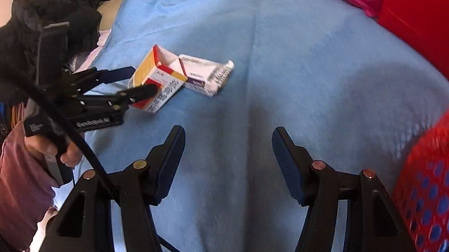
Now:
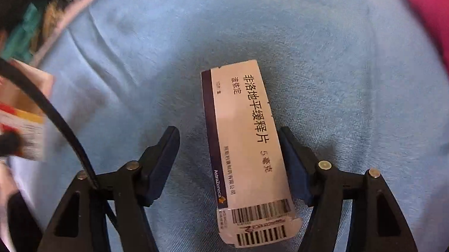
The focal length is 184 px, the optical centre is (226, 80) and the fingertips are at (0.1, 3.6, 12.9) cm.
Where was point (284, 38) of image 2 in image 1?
[219, 46]
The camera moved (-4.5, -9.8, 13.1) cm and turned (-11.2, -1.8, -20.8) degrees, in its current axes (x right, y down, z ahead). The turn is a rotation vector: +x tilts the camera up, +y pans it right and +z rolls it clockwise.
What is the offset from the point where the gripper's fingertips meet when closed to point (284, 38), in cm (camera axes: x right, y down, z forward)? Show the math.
Match in image 1: (219, 46)
Lens distortion: too large to triangulate
Depth by eye ≈ 17.1 cm
Right of the camera ≈ 5.7 cm
Down from the camera ≈ -4.2 cm
From the fingertips = (right, down, depth) - fingertips = (5.7, -4.2, 17.1) - (0.1, 3.6, 12.9) = (5.6, -7.8, 4.2) cm
Between the fingers? no
